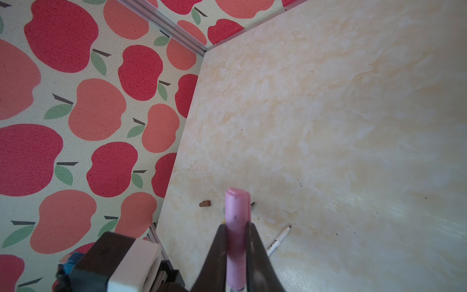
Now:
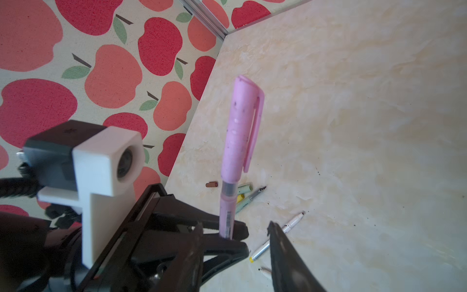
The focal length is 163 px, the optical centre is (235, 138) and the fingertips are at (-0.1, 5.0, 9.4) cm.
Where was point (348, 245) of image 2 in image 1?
[333, 254]
